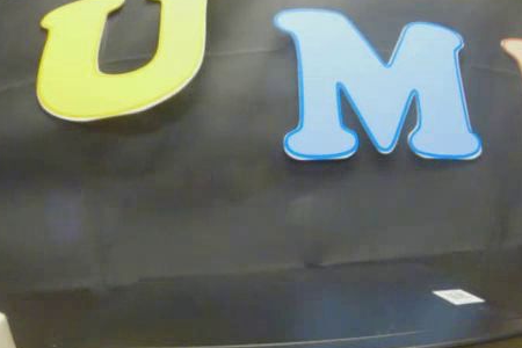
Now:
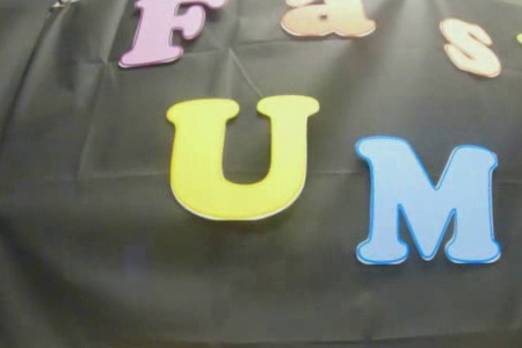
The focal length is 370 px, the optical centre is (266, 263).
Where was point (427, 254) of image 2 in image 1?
[384, 146]
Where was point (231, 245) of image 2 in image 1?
[115, 155]
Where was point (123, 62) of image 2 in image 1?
out of view
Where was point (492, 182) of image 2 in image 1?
[460, 65]
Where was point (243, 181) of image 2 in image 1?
[122, 70]
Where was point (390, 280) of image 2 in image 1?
[336, 182]
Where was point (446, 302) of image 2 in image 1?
[417, 211]
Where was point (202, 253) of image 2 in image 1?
[82, 172]
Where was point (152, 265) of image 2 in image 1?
[18, 194]
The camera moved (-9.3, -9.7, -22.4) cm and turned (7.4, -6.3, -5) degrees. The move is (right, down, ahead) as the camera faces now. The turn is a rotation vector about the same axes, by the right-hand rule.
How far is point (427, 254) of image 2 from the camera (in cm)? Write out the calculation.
Match in image 1: (384, 146)
Lens distortion: too large to triangulate
Depth by eye ~ 75.9 cm
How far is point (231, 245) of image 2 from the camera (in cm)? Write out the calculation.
Match in image 1: (115, 155)
Lens distortion: too large to triangulate
Depth by eye ~ 78.0 cm
